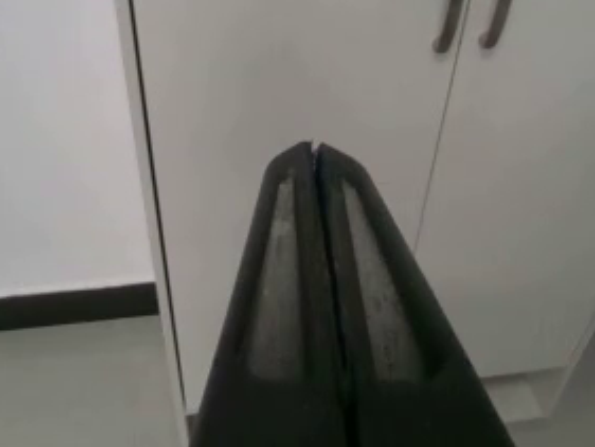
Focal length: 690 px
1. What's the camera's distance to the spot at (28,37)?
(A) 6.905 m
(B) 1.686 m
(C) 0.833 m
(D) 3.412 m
C
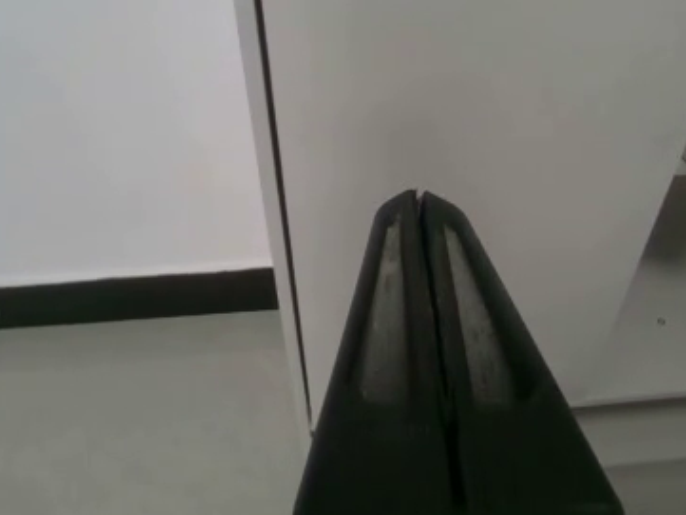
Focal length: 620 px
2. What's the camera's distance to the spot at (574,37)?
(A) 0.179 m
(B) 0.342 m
B
